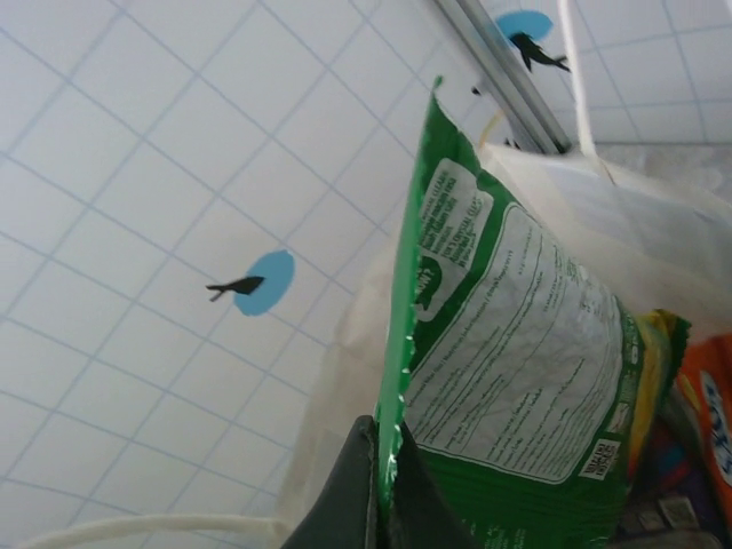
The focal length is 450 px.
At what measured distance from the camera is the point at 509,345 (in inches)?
5.25

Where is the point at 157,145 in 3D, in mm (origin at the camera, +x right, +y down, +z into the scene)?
(-200, -122, 418)

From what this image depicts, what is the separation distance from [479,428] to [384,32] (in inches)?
18.42

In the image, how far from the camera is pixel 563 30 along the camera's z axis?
45.2cm

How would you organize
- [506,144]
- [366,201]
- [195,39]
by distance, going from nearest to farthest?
[195,39], [366,201], [506,144]

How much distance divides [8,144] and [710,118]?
636 mm

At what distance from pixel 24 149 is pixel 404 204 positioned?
379 mm

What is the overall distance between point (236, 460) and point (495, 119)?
0.537 metres

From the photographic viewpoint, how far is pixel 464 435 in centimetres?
13.3

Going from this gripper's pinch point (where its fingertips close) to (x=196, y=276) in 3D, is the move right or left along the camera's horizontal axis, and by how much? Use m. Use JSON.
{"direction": "left", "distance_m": 0.184}

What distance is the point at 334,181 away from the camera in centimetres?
50.5

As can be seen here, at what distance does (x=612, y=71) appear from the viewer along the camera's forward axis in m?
0.455

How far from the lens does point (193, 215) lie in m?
0.449

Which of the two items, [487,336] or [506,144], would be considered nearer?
[487,336]

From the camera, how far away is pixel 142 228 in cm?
43.1

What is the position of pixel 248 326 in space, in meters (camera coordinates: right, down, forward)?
(-0.137, 0.058, 0.506)

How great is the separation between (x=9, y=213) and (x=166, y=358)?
19.4 cm

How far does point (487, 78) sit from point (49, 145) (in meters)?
0.470

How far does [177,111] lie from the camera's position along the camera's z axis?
418mm

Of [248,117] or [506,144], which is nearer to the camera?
[248,117]

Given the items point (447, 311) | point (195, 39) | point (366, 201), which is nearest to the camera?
point (447, 311)

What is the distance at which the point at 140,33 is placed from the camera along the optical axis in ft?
1.276

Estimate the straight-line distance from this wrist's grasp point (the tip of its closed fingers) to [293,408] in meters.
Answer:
0.494

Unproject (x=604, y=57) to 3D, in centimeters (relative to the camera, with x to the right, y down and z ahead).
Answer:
(23.7, -22.0, 44.8)

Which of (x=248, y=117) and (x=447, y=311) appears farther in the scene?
(x=248, y=117)

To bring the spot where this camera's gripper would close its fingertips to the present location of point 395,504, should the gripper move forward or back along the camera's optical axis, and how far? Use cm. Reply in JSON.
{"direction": "back", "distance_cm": 3.5}

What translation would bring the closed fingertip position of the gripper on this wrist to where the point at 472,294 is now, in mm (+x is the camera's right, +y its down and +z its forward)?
(27, -29, 30)
